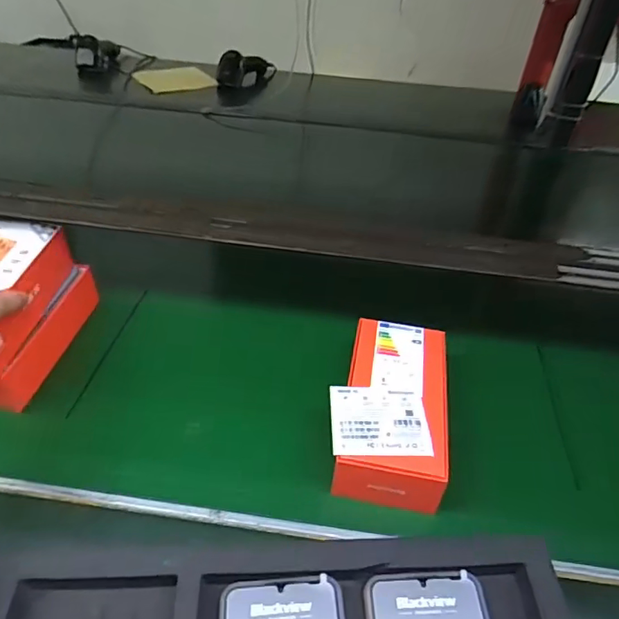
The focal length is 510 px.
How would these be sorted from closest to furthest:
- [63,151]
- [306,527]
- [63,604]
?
[63,604] → [306,527] → [63,151]

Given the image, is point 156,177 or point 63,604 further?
point 156,177

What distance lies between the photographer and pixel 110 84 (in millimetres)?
1343

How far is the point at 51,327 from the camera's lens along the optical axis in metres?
0.528

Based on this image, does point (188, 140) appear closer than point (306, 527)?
No

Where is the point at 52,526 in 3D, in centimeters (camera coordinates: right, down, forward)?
(-20.7, 17.5, 41.0)

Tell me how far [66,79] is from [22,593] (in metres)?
1.353

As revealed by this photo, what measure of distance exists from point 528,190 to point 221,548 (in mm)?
1149

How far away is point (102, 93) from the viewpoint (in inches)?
53.13

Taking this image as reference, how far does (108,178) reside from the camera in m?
1.361

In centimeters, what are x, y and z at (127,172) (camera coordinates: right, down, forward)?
(-47.7, -35.8, 133.3)

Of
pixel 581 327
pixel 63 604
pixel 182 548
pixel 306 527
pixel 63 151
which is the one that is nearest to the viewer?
pixel 63 604

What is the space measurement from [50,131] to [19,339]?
111.8cm

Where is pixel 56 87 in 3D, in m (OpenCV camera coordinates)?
(-0.666, -0.584, 1.340)

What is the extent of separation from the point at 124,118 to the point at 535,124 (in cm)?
99.9

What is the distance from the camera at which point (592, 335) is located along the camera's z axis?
0.725 metres

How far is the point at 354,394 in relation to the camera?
1.540 ft

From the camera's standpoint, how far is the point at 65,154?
141.6cm

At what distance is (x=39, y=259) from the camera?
1.719 ft

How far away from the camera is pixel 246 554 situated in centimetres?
37.6

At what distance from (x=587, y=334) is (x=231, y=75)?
105.8 cm

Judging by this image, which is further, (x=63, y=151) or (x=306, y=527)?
(x=63, y=151)

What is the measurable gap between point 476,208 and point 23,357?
1237 mm
